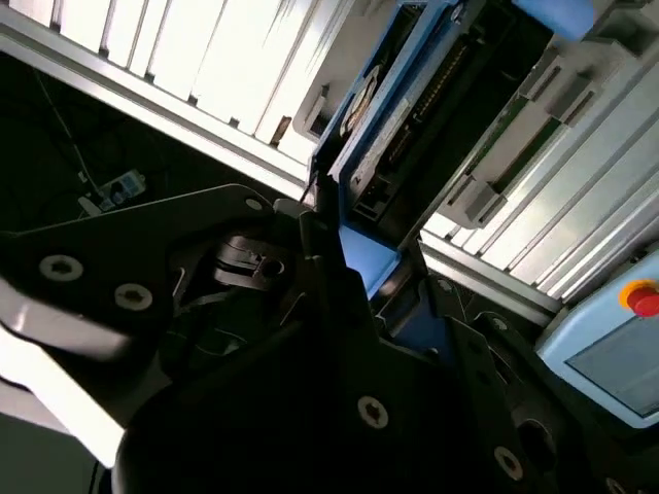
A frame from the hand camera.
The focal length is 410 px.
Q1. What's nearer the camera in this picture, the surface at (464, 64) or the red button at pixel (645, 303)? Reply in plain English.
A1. Going with the surface at (464, 64).

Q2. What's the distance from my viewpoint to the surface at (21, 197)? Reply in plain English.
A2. 1294 mm, roughly.

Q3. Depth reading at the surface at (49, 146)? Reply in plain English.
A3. 1214 mm or so.

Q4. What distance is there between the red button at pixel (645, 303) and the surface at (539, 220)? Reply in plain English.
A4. About 123 mm, straight-line.

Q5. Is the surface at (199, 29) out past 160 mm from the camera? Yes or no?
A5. Yes.

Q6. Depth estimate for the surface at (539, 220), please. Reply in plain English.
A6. Approximately 404 mm.

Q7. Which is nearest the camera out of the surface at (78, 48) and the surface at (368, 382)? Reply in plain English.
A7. Looks like the surface at (368, 382).

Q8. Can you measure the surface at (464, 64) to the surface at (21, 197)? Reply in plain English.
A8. Approximately 1567 mm.

